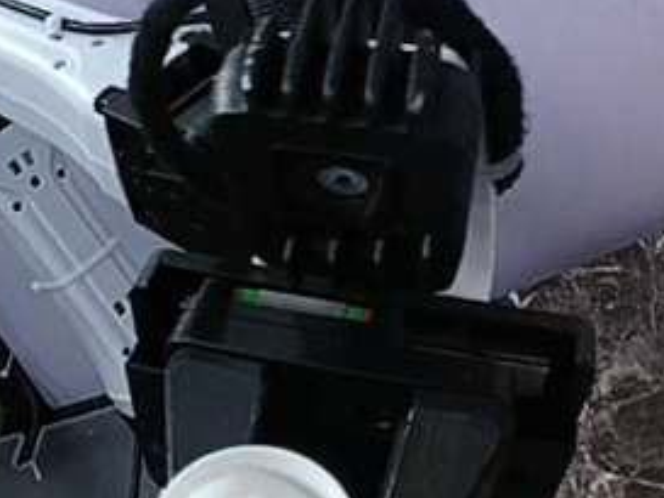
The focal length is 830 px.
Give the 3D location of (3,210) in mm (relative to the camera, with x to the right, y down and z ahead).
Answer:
(-185, -21, 446)

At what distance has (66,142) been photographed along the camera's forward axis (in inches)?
12.85

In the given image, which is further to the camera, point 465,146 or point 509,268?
point 509,268

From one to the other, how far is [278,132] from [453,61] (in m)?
0.026

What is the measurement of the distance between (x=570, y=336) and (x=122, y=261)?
35.7cm

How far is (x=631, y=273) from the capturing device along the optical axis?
2.168ft

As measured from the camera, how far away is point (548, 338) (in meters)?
0.174

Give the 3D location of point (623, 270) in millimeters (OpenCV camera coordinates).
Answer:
(243, 21, 668)

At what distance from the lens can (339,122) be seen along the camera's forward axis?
0.343 ft

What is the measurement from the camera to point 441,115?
0.104 meters

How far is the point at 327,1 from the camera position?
11.0 centimetres

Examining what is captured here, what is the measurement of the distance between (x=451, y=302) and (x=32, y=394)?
71.1cm

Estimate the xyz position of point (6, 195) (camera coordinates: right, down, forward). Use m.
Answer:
(-0.184, -0.029, 0.446)

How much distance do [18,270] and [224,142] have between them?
0.673 meters

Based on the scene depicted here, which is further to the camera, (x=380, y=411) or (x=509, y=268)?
(x=509, y=268)

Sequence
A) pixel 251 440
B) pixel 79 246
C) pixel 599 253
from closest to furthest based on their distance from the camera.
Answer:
pixel 251 440, pixel 79 246, pixel 599 253

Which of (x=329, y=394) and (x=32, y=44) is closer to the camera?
(x=329, y=394)

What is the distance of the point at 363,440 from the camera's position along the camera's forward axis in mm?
173

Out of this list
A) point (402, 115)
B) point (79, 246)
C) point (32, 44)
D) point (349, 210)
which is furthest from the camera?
point (79, 246)

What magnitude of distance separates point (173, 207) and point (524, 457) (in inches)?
6.08

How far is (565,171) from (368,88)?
24.97 inches

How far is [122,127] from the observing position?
0.283 metres

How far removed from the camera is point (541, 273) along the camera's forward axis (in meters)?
0.752
